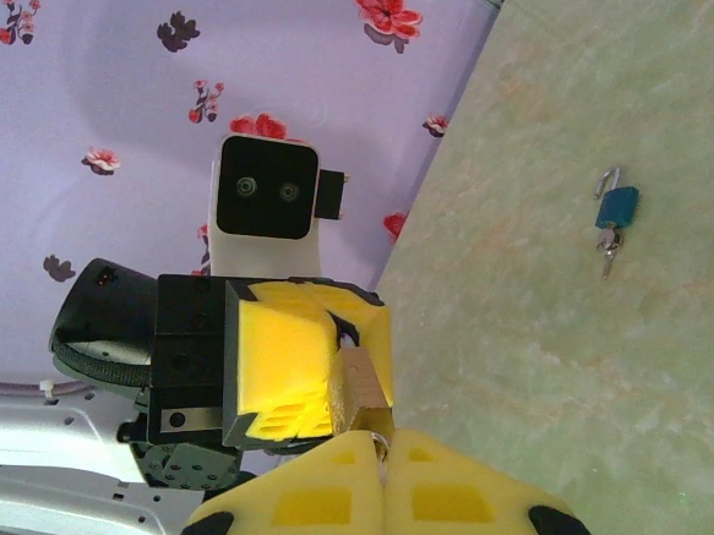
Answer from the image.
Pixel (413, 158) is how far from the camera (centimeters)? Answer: Somewhere near 78.1 centimeters.
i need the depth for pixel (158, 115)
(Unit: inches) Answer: 26.9 inches.
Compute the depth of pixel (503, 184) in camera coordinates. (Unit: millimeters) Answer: It's about 473 millimeters away.
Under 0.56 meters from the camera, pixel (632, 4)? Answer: Yes.
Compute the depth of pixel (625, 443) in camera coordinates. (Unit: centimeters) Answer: Close to 24.2 centimeters.
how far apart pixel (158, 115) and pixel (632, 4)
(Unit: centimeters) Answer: That's roughly 59.1 centimeters.
